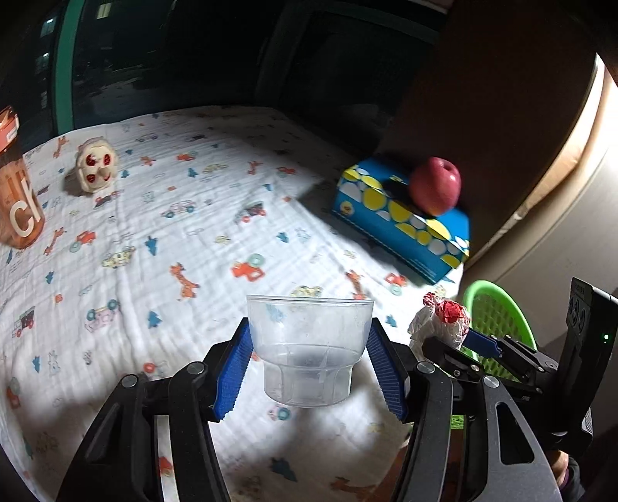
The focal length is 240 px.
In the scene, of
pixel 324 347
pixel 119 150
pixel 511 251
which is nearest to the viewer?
pixel 324 347

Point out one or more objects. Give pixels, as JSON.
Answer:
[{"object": "clear plastic cup", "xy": [309, 348]}]

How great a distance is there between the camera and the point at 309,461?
160mm

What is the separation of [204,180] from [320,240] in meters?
0.220

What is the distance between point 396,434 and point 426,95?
0.529 m

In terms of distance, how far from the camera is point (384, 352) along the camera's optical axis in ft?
0.297

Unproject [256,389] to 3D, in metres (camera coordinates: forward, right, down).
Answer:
(0.196, -0.049, 0.118)

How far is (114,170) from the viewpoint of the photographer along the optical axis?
0.880 feet

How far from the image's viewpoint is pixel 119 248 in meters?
0.229

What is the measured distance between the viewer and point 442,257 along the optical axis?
311 millimetres

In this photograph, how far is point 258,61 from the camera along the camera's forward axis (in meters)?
0.523

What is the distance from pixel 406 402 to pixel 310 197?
1.232ft

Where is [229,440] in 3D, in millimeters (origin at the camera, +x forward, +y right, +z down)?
(157, -69, 155)

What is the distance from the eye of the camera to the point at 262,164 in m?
0.431

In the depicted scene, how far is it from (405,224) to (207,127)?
0.499 m

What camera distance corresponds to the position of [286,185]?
40.5cm

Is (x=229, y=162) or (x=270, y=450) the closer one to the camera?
(x=270, y=450)

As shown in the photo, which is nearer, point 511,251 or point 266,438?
point 266,438
